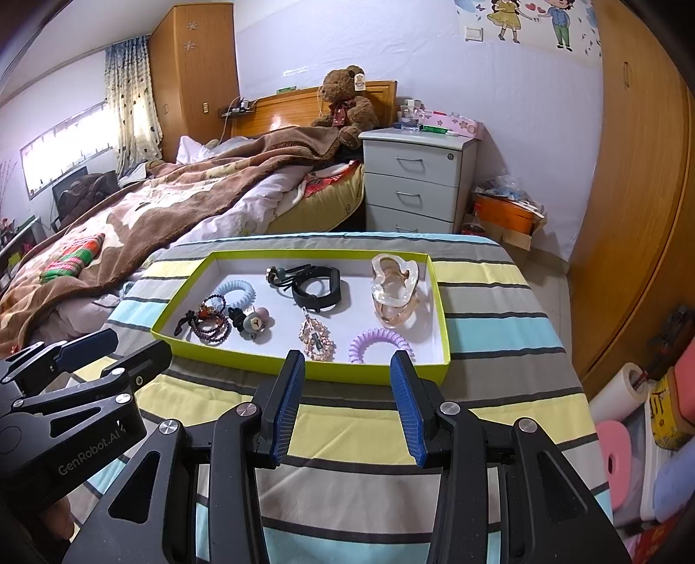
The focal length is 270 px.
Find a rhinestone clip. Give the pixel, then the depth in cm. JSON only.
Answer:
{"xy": [317, 336], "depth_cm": 23.7}

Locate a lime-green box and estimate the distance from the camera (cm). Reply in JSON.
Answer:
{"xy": [261, 360], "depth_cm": 20.0}

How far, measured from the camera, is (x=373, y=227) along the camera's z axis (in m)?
1.139

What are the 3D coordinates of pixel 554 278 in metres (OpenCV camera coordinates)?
(1.063, -0.067, 1.060)

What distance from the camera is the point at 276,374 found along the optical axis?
0.217 m

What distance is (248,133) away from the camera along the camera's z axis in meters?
1.746

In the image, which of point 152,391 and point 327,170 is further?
point 327,170

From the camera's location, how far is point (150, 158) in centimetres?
184.7

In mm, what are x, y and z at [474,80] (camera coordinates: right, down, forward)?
(613, -1005, 854)

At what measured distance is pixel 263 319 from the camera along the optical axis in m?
0.255

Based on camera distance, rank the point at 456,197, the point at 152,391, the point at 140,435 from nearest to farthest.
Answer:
1. the point at 140,435
2. the point at 152,391
3. the point at 456,197

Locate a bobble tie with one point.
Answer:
(254, 323)

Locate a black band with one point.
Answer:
[319,286]

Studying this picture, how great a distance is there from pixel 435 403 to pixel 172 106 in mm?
2529

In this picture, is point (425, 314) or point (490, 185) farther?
point (490, 185)

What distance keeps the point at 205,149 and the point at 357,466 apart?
194.8 cm

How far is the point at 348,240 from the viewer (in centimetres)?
38.4

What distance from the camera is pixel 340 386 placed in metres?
0.208

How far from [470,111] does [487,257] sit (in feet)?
3.635

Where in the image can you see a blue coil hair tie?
(235, 292)

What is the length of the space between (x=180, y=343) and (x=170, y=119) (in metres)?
2.420

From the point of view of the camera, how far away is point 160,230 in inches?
23.30

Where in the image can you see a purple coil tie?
(380, 336)
